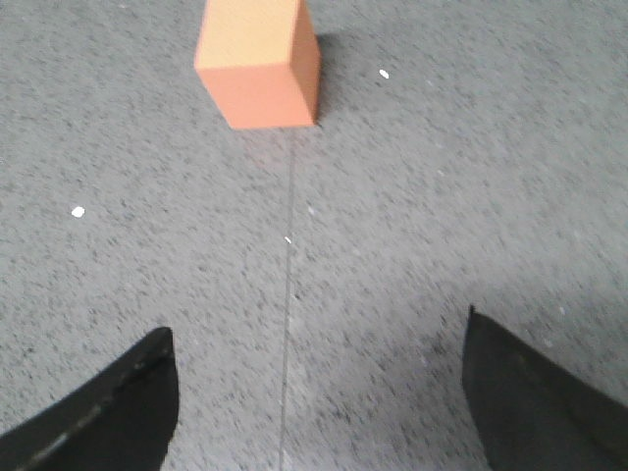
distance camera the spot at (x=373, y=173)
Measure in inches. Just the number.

12.1

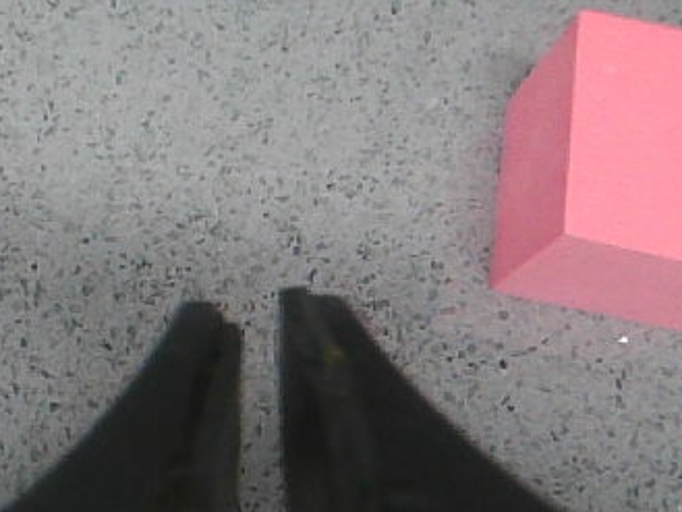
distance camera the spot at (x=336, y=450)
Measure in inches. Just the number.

3.5

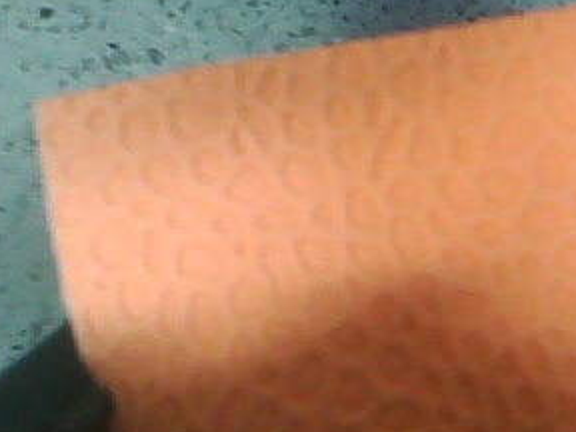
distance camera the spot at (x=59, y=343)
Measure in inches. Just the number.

3.9

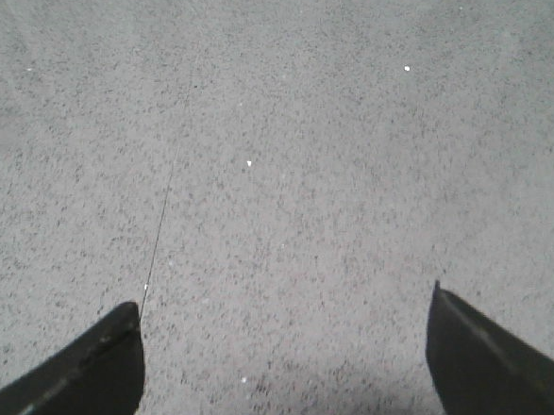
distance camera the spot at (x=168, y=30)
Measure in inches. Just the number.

19.6

